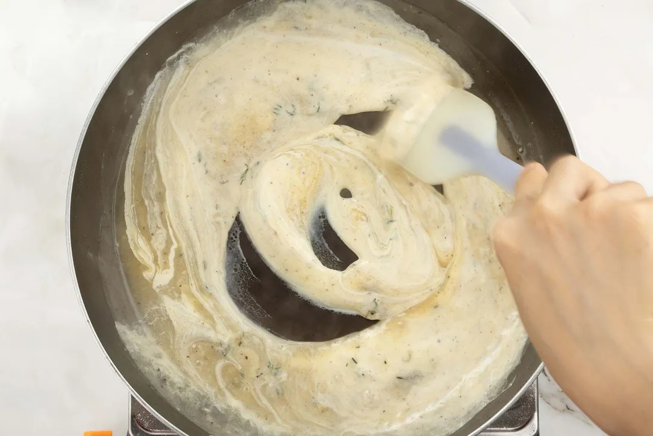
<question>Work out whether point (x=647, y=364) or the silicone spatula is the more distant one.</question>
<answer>The silicone spatula</answer>
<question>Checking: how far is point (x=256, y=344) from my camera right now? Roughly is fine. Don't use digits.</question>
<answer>Thirty-six centimetres</answer>
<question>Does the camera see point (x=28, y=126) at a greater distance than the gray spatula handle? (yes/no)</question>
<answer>Yes</answer>
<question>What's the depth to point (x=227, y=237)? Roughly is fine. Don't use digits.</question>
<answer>Thirty-seven centimetres</answer>
